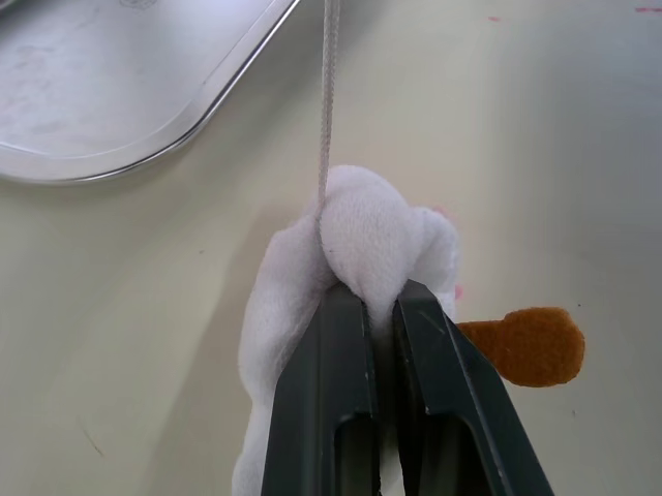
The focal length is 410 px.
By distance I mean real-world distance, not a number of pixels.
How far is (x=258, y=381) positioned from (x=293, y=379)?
0.086ft

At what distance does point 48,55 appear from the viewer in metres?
0.22

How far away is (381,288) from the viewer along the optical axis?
0.253 feet

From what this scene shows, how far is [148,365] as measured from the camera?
0.12 metres

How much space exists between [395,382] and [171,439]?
7.6 cm

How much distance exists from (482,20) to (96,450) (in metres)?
0.27

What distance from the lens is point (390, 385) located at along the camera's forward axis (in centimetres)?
7.2

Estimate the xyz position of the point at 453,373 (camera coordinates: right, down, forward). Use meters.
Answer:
(0.019, 0.019, 0.062)

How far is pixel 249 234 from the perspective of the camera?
5.99 inches

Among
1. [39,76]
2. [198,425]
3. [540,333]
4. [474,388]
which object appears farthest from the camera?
[39,76]

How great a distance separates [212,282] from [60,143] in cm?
10.6

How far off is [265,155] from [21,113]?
5.02 inches

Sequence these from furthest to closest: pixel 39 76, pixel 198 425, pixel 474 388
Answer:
pixel 39 76 → pixel 198 425 → pixel 474 388

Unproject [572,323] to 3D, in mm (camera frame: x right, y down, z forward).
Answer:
(49, 16, 82)

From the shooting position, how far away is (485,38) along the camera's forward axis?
22.4 cm

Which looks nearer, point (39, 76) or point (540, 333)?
point (540, 333)

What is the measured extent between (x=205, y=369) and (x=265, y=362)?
47mm

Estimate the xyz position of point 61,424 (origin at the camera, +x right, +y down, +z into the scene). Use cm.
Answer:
(-7.9, 5.1, 11.7)

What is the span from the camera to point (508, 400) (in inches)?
2.43

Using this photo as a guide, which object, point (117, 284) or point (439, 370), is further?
point (117, 284)

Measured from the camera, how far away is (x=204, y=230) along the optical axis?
0.501ft

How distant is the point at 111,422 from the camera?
0.383 feet
